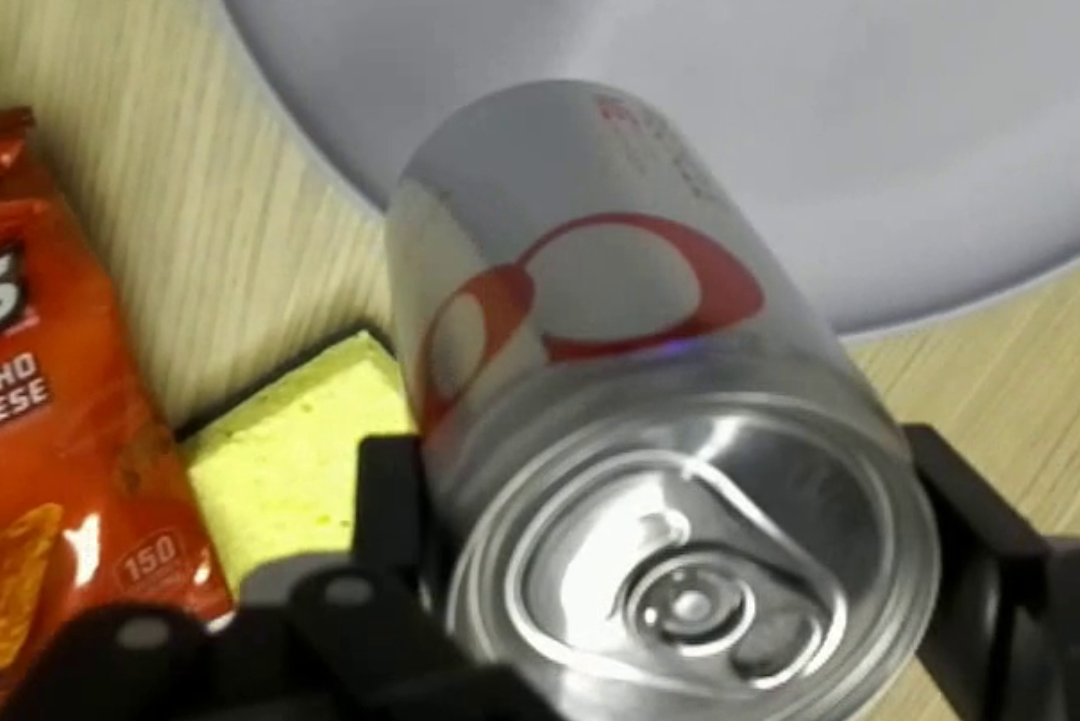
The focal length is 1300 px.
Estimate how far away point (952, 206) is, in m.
0.30
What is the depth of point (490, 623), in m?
0.14
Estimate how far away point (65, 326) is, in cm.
27.2
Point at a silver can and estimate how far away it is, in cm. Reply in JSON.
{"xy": [662, 446], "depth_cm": 13.8}
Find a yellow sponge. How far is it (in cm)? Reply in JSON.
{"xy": [274, 451], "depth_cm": 30.8}
